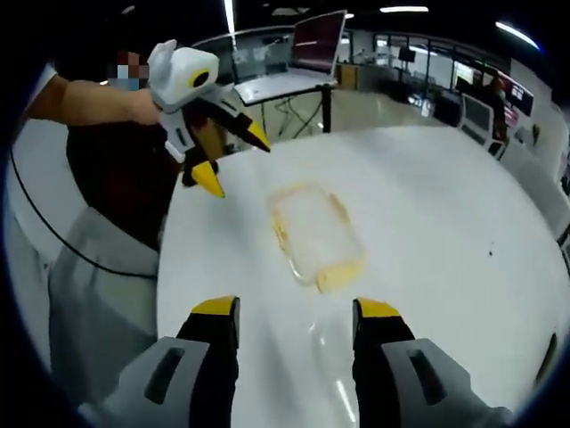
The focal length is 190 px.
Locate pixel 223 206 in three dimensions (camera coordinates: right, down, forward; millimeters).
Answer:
(-131, -20, 342)

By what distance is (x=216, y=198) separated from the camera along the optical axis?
0.360 m

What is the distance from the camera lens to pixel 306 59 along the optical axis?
473 millimetres

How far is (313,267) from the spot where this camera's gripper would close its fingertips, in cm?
12.0

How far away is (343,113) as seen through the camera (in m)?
2.681

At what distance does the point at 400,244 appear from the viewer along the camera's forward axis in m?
0.254

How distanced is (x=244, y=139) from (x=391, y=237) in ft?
0.855

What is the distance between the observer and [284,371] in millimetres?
160

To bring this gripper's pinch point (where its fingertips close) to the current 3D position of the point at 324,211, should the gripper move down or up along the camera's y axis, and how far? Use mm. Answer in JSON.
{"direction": "up", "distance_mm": 64}

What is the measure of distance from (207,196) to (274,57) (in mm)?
4951

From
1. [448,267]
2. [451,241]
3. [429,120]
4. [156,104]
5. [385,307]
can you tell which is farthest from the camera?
[429,120]

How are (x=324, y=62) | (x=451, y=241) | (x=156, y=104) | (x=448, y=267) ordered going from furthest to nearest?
(x=324, y=62)
(x=451, y=241)
(x=448, y=267)
(x=156, y=104)

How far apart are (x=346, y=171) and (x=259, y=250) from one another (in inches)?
9.45

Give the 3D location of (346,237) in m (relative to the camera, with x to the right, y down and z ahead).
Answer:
(0.079, 0.031, 0.273)

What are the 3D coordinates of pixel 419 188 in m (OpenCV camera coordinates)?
(0.263, -0.059, 0.330)

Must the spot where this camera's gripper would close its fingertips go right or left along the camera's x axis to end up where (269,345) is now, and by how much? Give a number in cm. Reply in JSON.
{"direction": "left", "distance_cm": 3.9}

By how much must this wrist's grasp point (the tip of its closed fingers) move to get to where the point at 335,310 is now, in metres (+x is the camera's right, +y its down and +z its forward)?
(0.040, 0.058, 0.077)

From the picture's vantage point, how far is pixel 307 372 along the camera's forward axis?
0.158 m

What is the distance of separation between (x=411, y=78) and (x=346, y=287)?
493.4cm

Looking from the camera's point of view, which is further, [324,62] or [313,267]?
[324,62]

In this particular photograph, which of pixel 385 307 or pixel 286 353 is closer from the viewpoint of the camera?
pixel 385 307

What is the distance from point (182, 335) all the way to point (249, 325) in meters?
0.161

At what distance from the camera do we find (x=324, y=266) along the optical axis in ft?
0.808

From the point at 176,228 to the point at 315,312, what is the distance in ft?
0.950

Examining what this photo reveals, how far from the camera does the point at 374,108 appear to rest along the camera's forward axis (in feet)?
9.549

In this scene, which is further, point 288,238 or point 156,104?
point 288,238

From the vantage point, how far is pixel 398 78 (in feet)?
9.899
